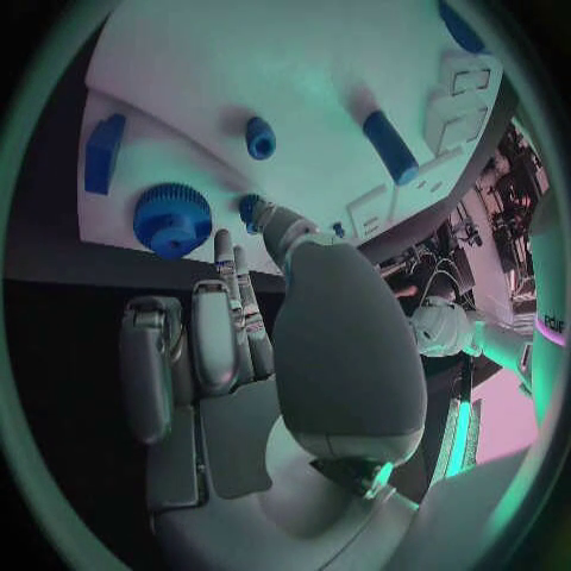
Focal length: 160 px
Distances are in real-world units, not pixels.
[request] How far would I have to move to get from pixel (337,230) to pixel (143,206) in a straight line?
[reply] Straight line: 20.9 cm.
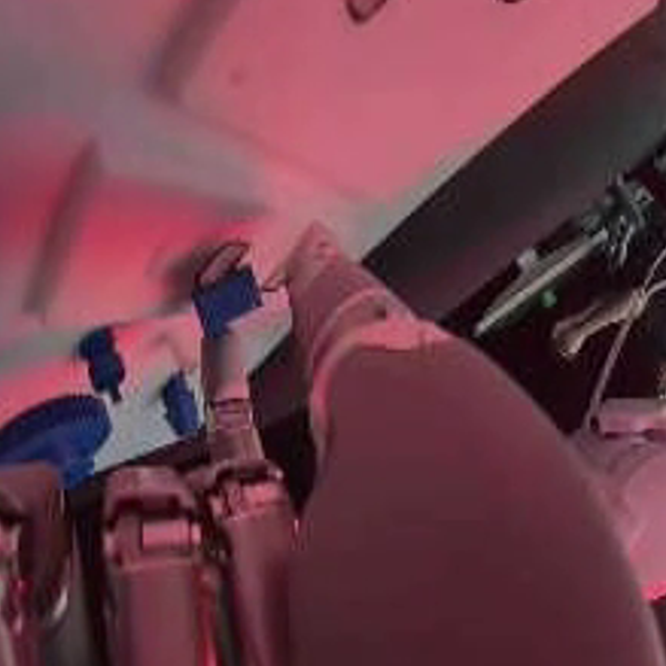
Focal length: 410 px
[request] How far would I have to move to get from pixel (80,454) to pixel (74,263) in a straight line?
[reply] Straight line: 10.2 cm.
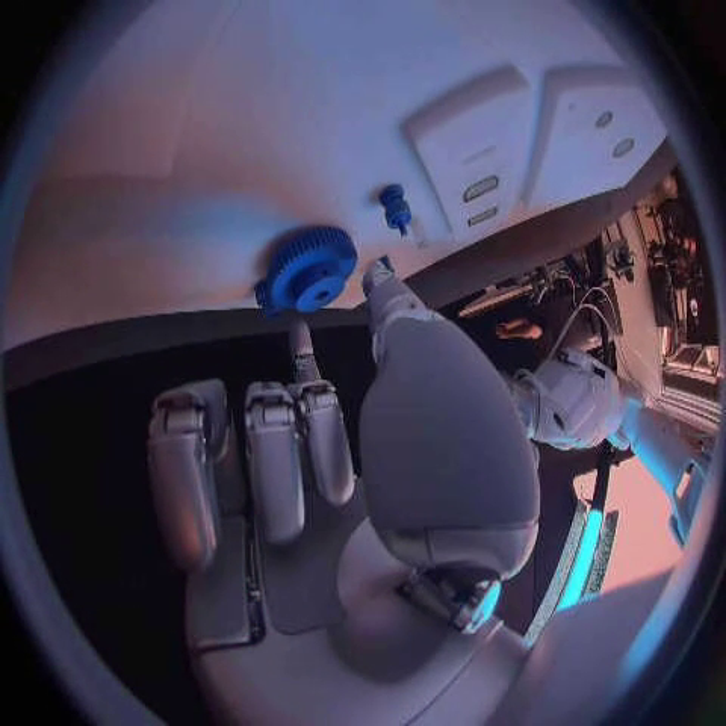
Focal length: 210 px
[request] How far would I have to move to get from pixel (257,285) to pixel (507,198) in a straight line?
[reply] Straight line: 19.0 cm.
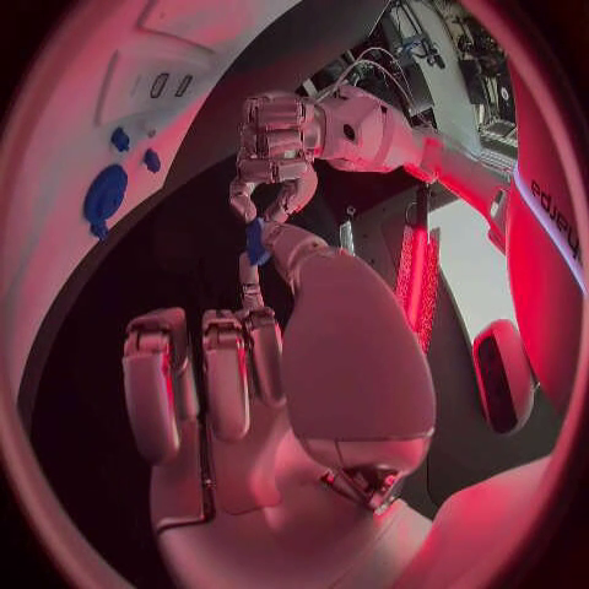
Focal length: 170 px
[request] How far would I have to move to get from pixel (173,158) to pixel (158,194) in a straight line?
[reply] Straight line: 9.0 cm.
